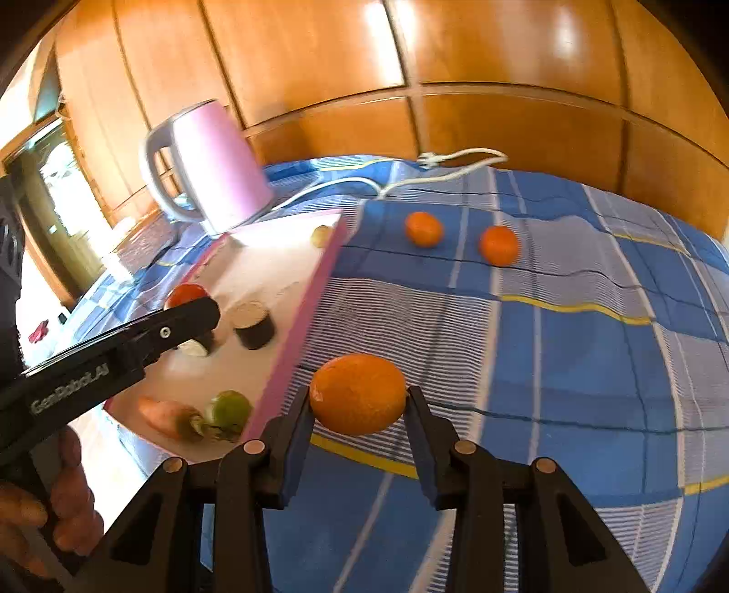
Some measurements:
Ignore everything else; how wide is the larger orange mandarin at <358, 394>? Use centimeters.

Approximately 3.8 centimeters.

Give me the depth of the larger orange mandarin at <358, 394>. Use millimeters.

99 millimeters, roughly.

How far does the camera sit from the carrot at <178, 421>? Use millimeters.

About 158 millimeters.

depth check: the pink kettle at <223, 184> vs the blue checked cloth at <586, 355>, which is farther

It would be the pink kettle.

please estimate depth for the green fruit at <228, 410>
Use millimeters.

The camera is 159 millimeters from the green fruit at <228, 410>.

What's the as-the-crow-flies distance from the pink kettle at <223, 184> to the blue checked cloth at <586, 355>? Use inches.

19.8 inches or so.

